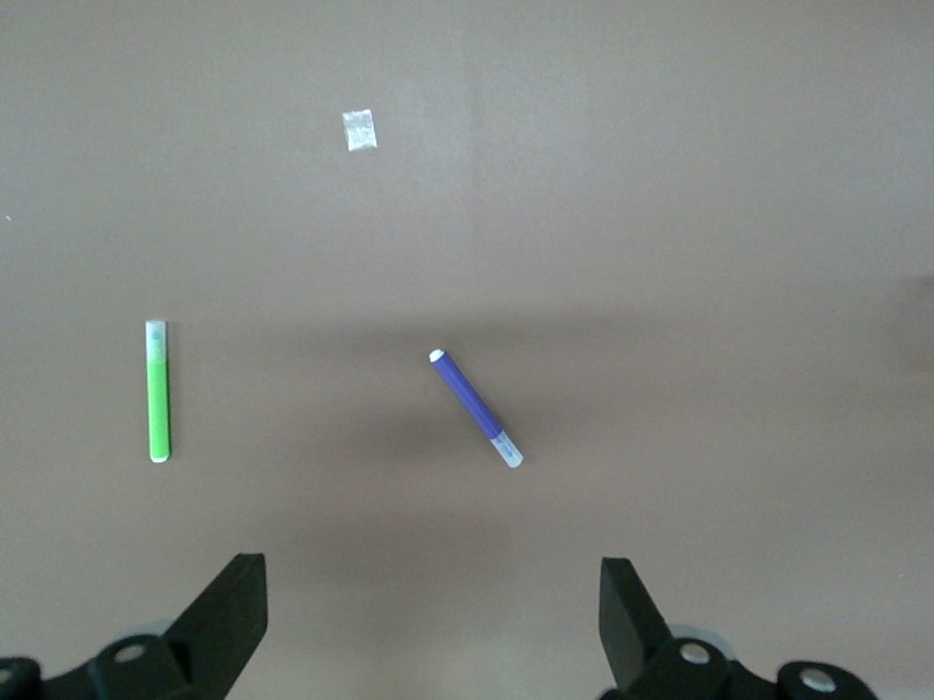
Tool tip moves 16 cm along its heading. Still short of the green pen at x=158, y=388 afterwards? yes
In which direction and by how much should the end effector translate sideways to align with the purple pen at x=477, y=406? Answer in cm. 1.5 cm right
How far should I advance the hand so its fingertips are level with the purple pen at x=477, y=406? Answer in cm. 34.9 cm
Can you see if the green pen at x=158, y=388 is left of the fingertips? yes
